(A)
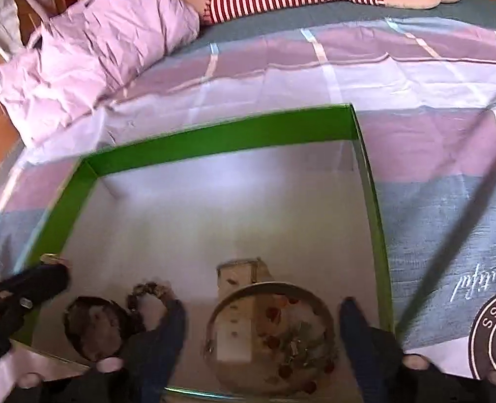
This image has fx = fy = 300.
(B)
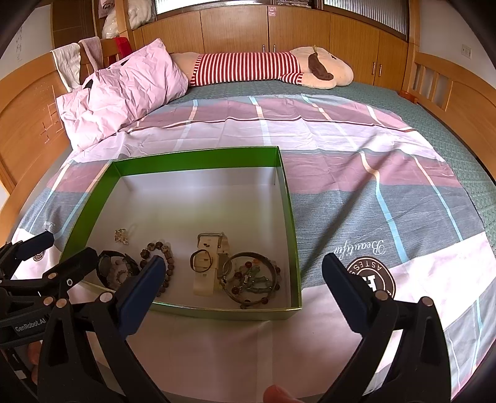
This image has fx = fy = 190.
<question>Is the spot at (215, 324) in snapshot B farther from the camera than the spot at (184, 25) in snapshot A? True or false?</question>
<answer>false</answer>
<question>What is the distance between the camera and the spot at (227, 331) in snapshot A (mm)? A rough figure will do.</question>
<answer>~146 mm</answer>
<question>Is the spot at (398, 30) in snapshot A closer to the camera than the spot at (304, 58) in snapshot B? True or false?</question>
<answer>true</answer>
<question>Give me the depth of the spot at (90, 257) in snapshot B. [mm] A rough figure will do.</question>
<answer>~109 mm</answer>
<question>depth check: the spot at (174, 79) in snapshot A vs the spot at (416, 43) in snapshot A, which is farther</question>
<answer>the spot at (174, 79) in snapshot A</answer>
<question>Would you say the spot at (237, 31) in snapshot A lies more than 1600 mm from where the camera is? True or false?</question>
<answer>false</answer>
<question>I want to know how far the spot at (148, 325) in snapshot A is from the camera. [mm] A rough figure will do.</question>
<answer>~221 mm</answer>
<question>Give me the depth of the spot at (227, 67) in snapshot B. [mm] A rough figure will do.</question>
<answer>~757 mm</answer>
